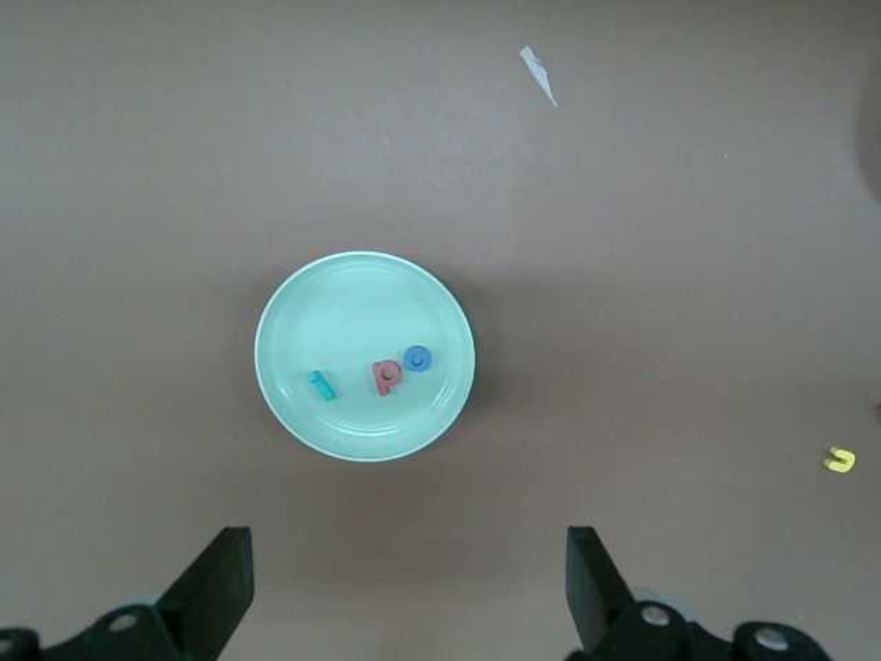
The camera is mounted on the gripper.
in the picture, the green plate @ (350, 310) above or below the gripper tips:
Above.
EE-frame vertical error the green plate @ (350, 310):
5.7 centimeters up.
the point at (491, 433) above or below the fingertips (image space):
Above.
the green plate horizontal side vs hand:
Left.
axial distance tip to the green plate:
33.4 centimeters.
